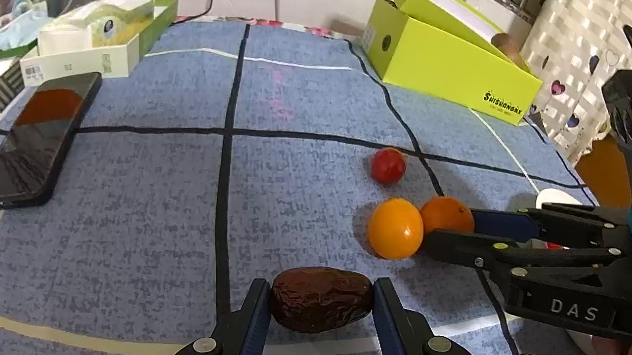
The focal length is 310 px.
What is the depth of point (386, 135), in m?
0.263
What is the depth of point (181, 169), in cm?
17.7
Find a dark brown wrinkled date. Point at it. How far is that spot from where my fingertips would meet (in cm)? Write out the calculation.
Where the fingertips would meet: at (320, 286), depth ≈ 13.1 cm
Dark brown wrinkled date: at (321, 306), depth ≈ 10.5 cm
Ahead = object depth − fingertip depth = 10.5 − 13.1 = -2.6 cm
Right of the fingertips ≈ 0.1 cm
Down from the fingertips ≈ 0.1 cm
Total distance = √(ahead² + right² + down²) = √((-2.6)² + 0.1² + 0.1²) = 2.6 cm
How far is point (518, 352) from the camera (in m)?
0.145
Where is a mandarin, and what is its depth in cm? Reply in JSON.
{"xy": [445, 214], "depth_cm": 17.0}
